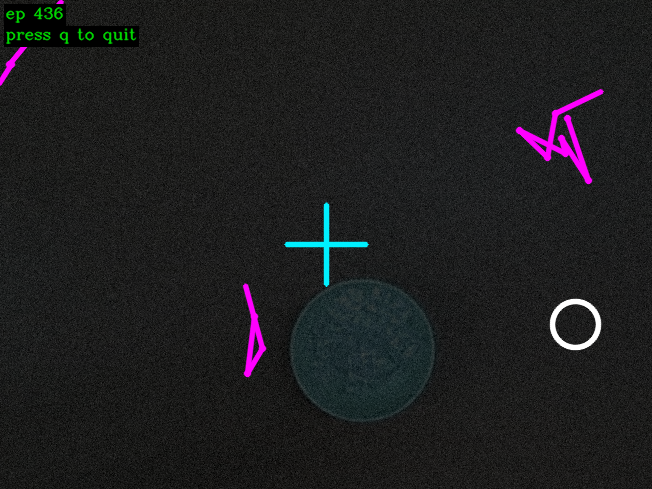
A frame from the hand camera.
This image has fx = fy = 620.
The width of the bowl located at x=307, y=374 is 0.137 m.
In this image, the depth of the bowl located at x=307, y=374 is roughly 0.593 m.
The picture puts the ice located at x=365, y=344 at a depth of 0.599 m.
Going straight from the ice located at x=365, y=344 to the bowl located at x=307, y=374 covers 0.062 m.
